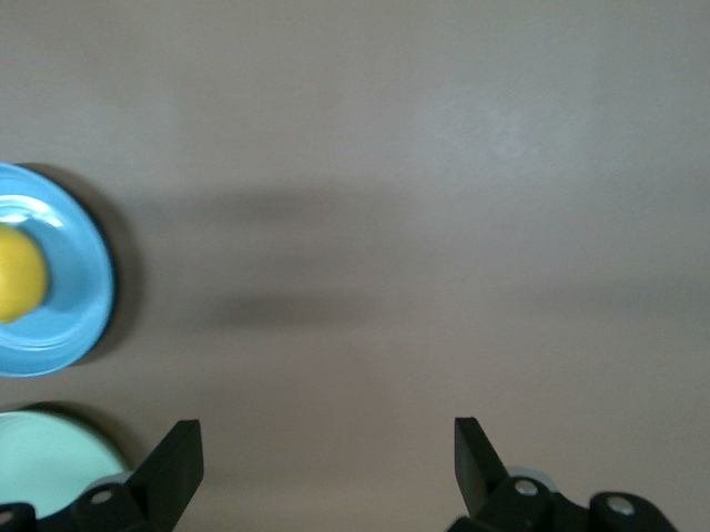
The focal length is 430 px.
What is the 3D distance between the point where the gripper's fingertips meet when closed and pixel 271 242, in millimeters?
248

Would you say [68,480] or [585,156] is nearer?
[585,156]

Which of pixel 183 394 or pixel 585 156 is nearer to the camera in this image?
pixel 585 156

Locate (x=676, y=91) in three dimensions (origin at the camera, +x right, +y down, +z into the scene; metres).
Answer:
(0.255, -0.142, 0.341)

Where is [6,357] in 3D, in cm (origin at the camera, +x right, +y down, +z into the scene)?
(-33.9, 8.7, 41.0)

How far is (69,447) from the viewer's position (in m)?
0.44

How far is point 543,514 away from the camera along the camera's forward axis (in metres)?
0.10

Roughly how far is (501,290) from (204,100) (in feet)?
1.01

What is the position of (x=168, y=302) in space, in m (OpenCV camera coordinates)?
(-0.180, 0.033, 0.407)

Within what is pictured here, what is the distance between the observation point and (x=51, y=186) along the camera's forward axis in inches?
14.52

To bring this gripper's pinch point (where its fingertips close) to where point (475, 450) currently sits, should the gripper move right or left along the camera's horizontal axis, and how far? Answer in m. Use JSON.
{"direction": "right", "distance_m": 0.045}

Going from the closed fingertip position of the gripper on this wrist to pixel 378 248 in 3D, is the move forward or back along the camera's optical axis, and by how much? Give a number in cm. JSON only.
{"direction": "forward", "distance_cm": 22.0}

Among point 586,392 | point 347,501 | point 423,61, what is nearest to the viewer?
point 423,61

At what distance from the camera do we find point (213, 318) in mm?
408

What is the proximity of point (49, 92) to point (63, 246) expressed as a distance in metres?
0.13

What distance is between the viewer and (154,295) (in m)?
0.41

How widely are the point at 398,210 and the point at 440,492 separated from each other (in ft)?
0.97

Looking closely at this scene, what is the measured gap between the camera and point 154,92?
1.187 feet

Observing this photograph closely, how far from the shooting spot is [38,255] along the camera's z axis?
37.6 centimetres

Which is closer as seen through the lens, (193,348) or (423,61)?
(423,61)

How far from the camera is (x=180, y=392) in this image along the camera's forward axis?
1.407 feet

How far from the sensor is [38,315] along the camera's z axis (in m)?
0.40

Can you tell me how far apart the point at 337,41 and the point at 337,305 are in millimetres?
224

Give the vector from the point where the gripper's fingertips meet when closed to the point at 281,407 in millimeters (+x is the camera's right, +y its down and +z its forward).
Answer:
(-65, 79, 263)

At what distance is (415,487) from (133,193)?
0.40m

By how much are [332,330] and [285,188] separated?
137 mm

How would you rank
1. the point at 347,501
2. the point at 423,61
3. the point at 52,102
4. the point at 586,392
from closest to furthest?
the point at 423,61 → the point at 52,102 → the point at 586,392 → the point at 347,501
